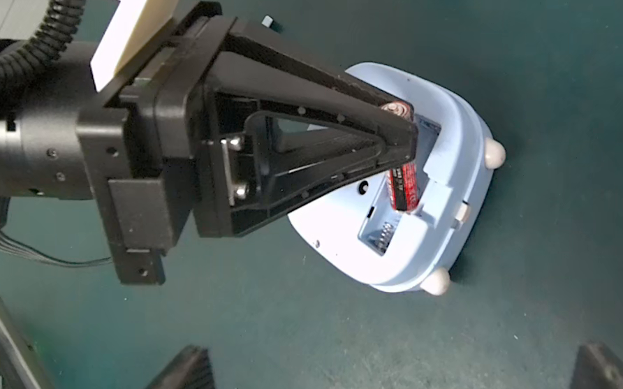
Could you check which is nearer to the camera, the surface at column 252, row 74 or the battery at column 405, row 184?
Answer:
The surface at column 252, row 74 is closer to the camera.
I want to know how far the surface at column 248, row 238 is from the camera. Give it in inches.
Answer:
The camera is 12.5 in from the surface at column 248, row 238.
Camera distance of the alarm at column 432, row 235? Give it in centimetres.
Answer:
I'd estimate 19.6 cm.
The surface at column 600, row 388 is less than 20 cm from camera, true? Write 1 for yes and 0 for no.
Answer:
1
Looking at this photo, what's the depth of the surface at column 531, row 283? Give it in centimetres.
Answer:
19.8 cm or so.
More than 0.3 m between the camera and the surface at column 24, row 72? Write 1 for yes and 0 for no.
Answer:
0
